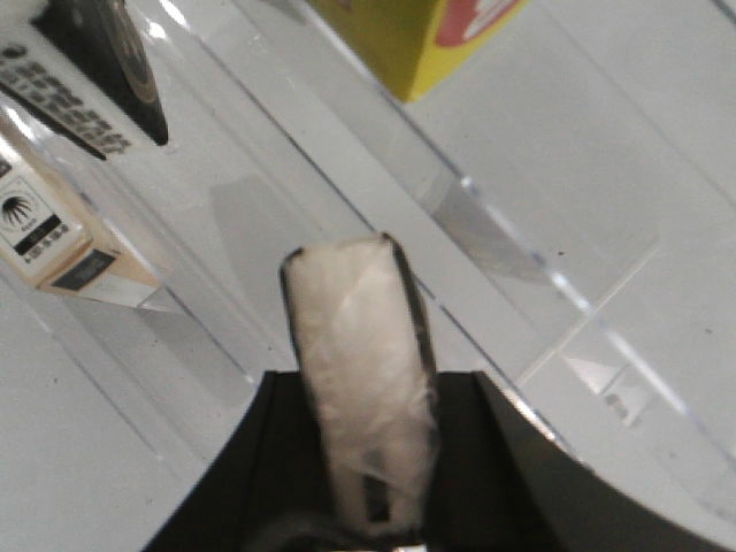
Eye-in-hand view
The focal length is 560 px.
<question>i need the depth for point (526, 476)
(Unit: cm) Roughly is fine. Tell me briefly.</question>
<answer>Measured from the camera, point (526, 476) is 8 cm away.</answer>
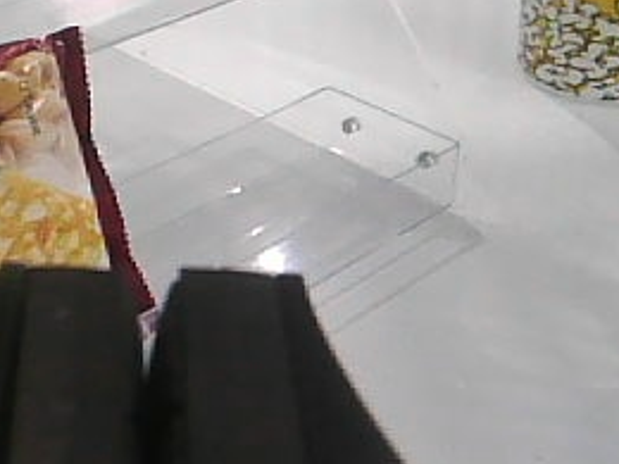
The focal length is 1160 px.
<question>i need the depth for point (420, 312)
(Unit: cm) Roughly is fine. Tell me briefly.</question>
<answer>Measured from the camera, point (420, 312) is 48 cm away.</answer>
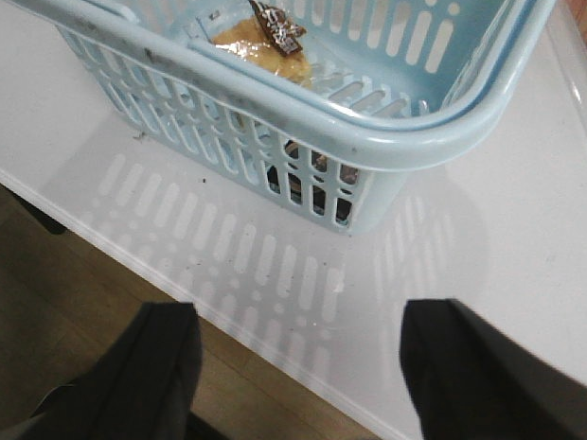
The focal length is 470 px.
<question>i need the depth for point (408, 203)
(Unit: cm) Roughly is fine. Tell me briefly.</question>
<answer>Measured from the camera, point (408, 203) is 39 cm away.</answer>
